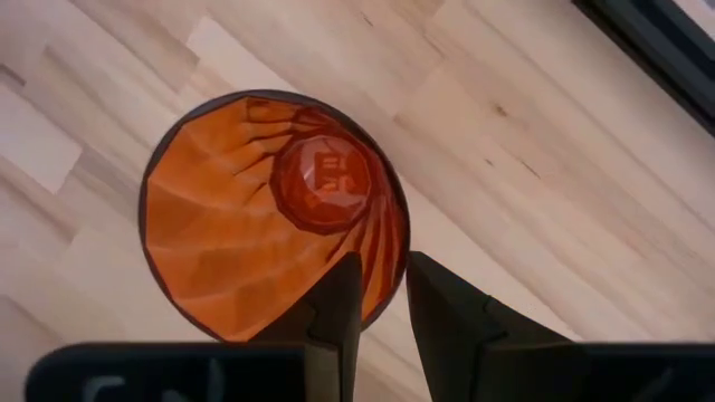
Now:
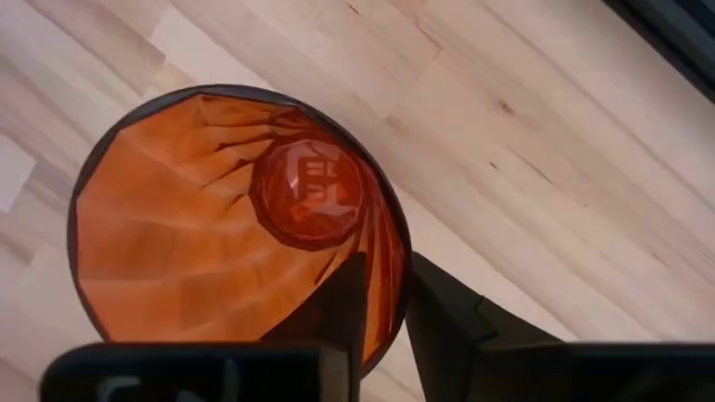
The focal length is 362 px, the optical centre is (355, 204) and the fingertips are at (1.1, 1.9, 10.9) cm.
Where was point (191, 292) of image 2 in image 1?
[222, 263]
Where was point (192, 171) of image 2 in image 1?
[228, 161]
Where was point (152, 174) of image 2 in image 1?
[200, 162]
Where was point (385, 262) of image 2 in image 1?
[388, 246]
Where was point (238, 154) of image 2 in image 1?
[263, 147]
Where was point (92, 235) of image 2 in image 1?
[157, 207]
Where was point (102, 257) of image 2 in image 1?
[163, 228]
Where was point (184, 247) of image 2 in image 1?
[220, 225]
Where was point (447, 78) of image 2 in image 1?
[449, 83]
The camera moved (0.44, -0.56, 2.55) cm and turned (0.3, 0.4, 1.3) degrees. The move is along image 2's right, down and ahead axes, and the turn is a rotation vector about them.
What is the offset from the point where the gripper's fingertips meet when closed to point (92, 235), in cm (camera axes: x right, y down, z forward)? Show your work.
Match in image 1: (157, 207)
Lens distortion: small
Corrected for the turn = (157, 207) rotated by (-0.3, -0.4, -1.3) degrees = (154, 213)
Shift in x = 154 − 92 = 62 px
Pixels from centre = 154 − 355 = -201 px
Depth = (focal length × move right − pixels from centre × move ahead) ÷ shift = (362 × 0.44 − (-201) × 2.55) ÷ 62 = (159.28 − (-512.55)) ÷ 62 = 671.83 ÷ 62 = 10.8 cm
Right of the camera ≈ -8.0 cm
Down from the camera ≈ 0.9 cm
Offset = (right, down, depth) − fingertips = (-8.0, 0.9, 10.8) − (1.1, 1.9, 10.9) = (-9.1, -1.0, -0.1) cm
Would closing now pinch that exact spot? no
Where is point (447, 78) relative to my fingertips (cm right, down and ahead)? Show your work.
Match in image 1: (449, 83)
Lens distortion: small
Corrected for the turn = (449, 83) rotated by (-0.3, -0.4, -1.3) degrees = (443, 83)
Shift in y = 83 − 78 = 5 px, too small to triangulate
Depth by eye ≈ 18.9 cm
Right of the camera = (x − centre x) × depth ÷ focal length = (447 − 355) × 18.9 ÷ 362 = 4.8 cm
Down from the camera = (y − centre y) × depth ÷ focal length = (78 − 204) × 18.9 ÷ 362 = -6.6 cm
Offset = (right, down, depth) − fingertips = (4.8, -6.6, 18.9) − (1.1, 1.9, 10.9) = (3.7, -8.5, 8.0) cm
Would closing now pinch that exact spot? no
